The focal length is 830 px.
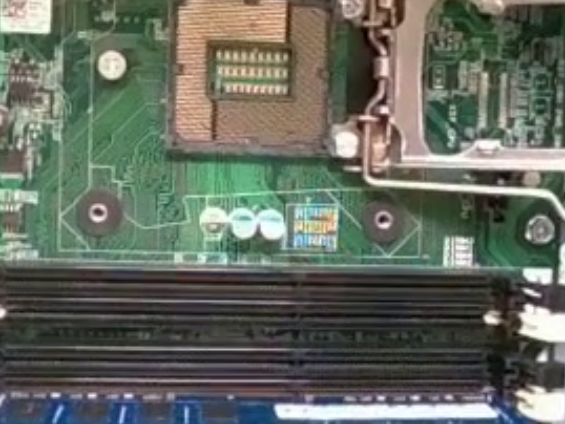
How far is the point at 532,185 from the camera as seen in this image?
0.22 meters

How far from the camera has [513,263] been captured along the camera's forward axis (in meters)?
0.23

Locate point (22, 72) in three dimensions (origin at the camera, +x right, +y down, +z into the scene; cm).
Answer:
(-6.7, -3.6, 20.9)

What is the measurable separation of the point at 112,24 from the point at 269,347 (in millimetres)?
93

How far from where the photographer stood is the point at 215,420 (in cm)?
19.7

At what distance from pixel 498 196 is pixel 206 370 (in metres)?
0.09

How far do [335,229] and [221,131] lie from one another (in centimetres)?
4.0

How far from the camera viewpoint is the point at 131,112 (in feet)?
0.70

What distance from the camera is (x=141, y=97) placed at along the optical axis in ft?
0.70

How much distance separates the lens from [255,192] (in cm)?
21.9

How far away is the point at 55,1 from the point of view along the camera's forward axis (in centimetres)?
20.9

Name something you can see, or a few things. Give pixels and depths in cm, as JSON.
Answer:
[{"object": "open processor socket", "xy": [248, 72], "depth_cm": 21.6}, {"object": "ram", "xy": [244, 414], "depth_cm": 20.2}]

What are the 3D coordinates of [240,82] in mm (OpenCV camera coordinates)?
(-11, -34, 216)

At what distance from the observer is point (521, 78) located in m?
0.23
